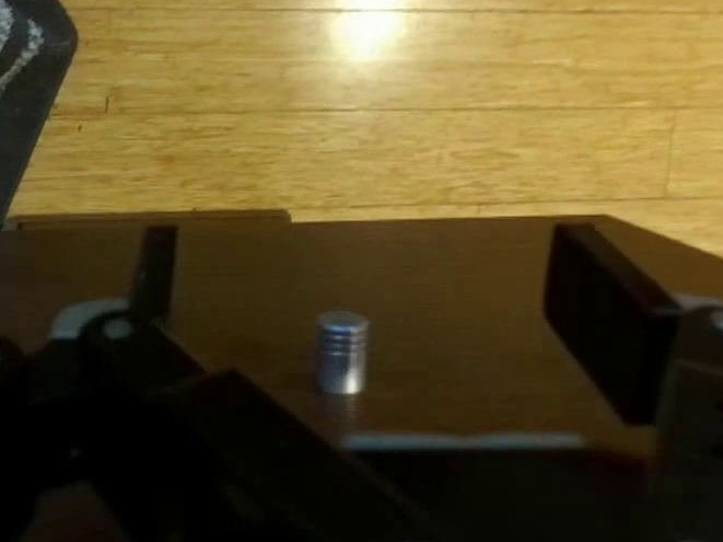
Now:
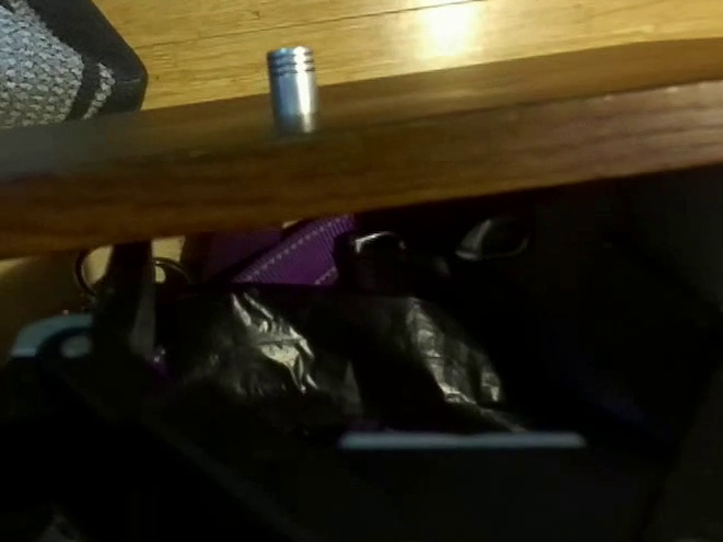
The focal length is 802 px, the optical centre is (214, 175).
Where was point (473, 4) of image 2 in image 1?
[412, 14]
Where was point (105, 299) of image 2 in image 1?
on the gripper
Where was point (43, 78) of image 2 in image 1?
out of view
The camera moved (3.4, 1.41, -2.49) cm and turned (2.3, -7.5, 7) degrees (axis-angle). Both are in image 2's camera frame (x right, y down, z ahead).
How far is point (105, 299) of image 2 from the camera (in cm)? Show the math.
Same point in image 1: it moves with the camera, so can't triangulate
Depth ≈ 13.2 cm
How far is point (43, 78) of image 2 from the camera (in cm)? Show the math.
Same point in image 1: out of view, so can't triangulate
Depth ≈ 99.1 cm
